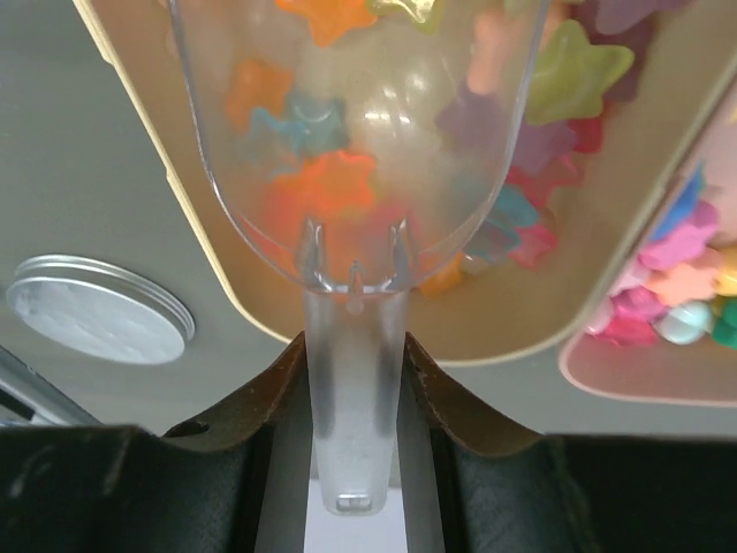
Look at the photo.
What depth does the camera see the point at column 48, row 317 at? Tell me briefly.
8.9 inches or so.

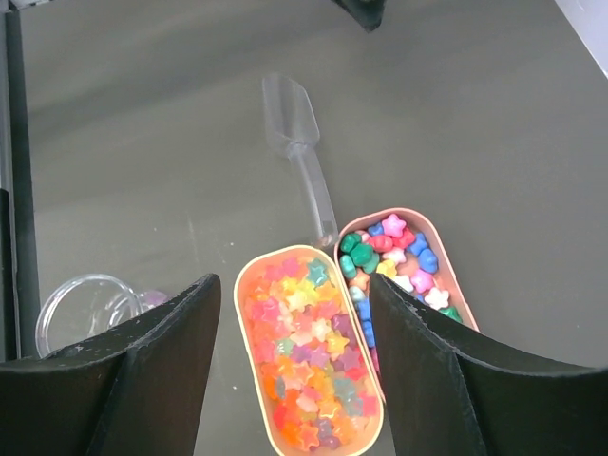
What depth does the camera see the point at column 299, row 411 at? Tell me briefly.
13.3 inches or so.

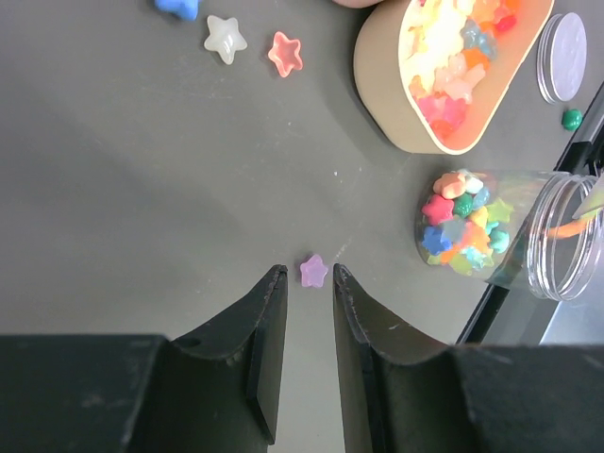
What depth does the camera see the point at column 242, row 273 at? Tell me briefly.
8.1 inches or so.

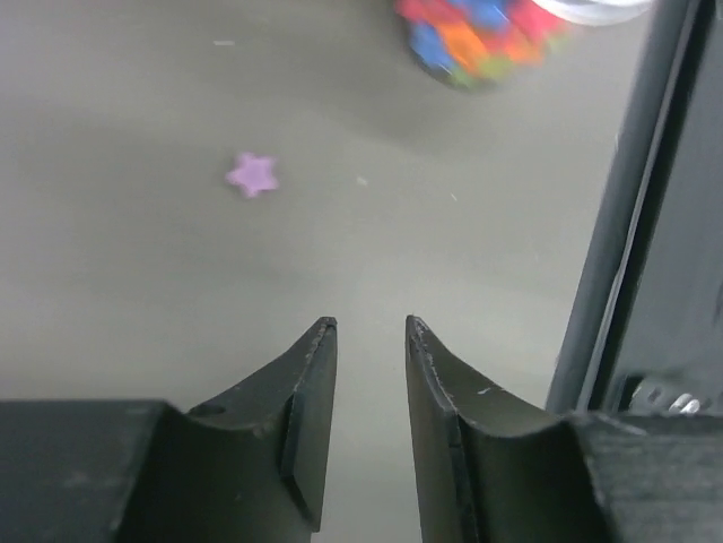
What depth does the camera see the point at column 221, row 338 at? Tell me briefly.
8.8 inches or so.

